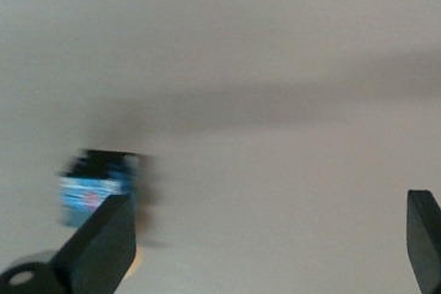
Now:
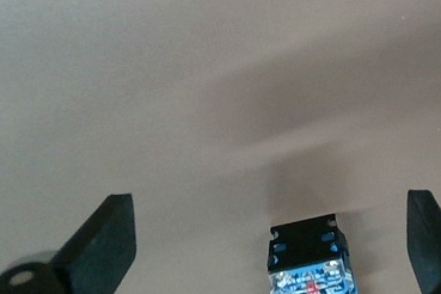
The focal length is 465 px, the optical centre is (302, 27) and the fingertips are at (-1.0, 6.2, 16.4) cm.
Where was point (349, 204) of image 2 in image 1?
[147, 150]
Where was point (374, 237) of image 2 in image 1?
[161, 178]
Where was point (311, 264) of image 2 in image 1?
[93, 179]
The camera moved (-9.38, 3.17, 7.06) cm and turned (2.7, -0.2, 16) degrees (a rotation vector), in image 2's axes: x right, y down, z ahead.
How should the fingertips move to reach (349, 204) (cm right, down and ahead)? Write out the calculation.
Match in image 1: (147, 150)
Lens distortion: small
Without the rotation = (147, 150) rotated by (-2.7, 0.2, -16) degrees = (190, 212)
Parallax in x = 190 − 349 = -159 px
Pixels from centre = 190 − 302 = -112 px
Depth = (focal length × move right − pixels from centre × move ahead) / parallax = (465 × (-9.38) − (-112) × 7.06) / (-159) = (-4361.7 − (-790.72)) / (-159) = -3570.98 / (-159) = 22.5 cm
Right of the camera = (x − centre x) × depth / focal length = (349 − 302) × 22.5 / 465 = 2.3 cm
Down from the camera = (y − centre y) × depth / focal length = (204 − 27) × 22.5 / 465 = 8.6 cm
From the fingertips = (right, down, depth) − fingertips = (2.3, 8.6, 22.5) − (-1.0, 6.2, 16.4) = (3.3, 2.4, 6.1) cm
If I closed now, would that point be between the fingertips? no
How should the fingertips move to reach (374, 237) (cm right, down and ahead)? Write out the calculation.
Match in image 1: (161, 178)
Lens distortion: small
Without the rotation = (161, 178) rotated by (-2.7, 0.2, -16) degrees = (211, 236)
Parallax in x = 211 − 374 = -163 px
Pixels from centre = 211 − 302 = -91 px
Depth = (focal length × move right − pixels from centre × move ahead) / parallax = (465 × (-9.38) − (-91) × 7.06) / (-163) = (-4361.7 − (-642.46)) / (-163) = -3719.24 / (-163) = 22.8 cm
Right of the camera = (x − centre x) × depth / focal length = (374 − 302) × 22.8 / 465 = 3.5 cm
Down from the camera = (y − centre y) × depth / focal length = (237 − 27) × 22.8 / 465 = 10.3 cm
From the fingertips = (right, down, depth) − fingertips = (3.5, 10.3, 22.8) − (-1.0, 6.2, 16.4) = (4.5, 4.1, 6.4) cm
If I closed now, would that point be between the fingertips? no
